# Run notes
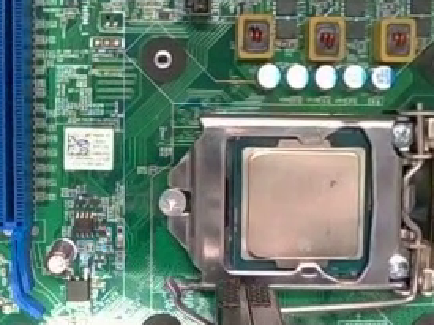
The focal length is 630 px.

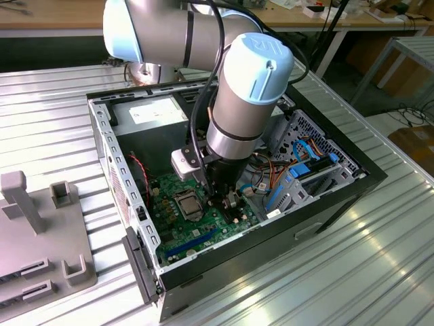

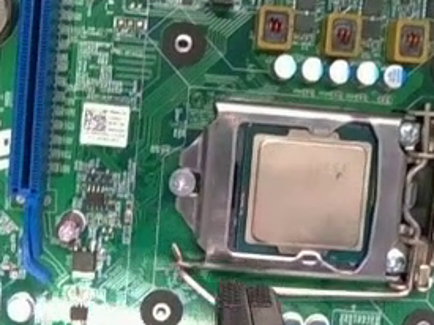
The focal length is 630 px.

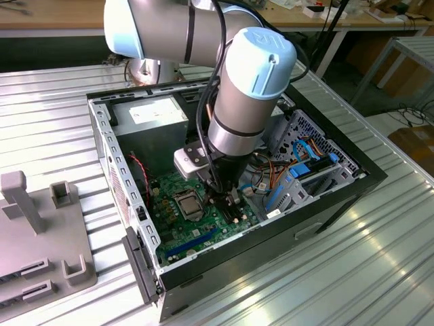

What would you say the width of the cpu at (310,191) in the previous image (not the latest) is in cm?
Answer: 3.2
